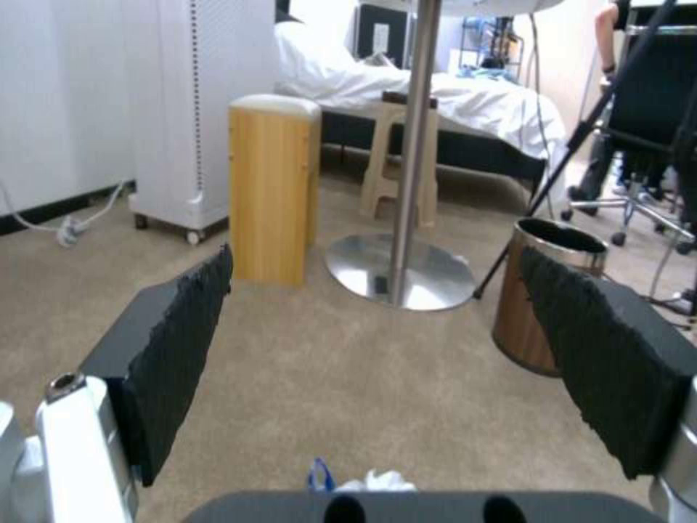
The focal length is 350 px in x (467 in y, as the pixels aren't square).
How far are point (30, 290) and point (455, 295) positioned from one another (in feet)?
4.024

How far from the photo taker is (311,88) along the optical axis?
2.182 metres

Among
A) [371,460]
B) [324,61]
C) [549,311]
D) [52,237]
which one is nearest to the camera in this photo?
[549,311]

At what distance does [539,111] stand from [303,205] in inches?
57.05

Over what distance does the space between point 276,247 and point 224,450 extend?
1.795ft

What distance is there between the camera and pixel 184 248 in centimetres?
128.6

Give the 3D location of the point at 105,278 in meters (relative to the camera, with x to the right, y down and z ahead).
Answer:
(-0.720, 0.048, 1.057)

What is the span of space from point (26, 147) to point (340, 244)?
1.135m

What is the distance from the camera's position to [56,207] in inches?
53.88

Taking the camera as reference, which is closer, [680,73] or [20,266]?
[20,266]

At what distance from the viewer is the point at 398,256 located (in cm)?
124.3

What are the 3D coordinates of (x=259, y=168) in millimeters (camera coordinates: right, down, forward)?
(-250, -192, 1024)

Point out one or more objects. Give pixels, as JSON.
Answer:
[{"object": "tissue", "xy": [374, 481]}]

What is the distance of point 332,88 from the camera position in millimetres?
2145

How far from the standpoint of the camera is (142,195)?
1.325m

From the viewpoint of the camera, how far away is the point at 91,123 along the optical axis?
1456mm

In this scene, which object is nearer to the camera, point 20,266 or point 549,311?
point 549,311

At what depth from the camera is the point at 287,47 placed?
2.193 m
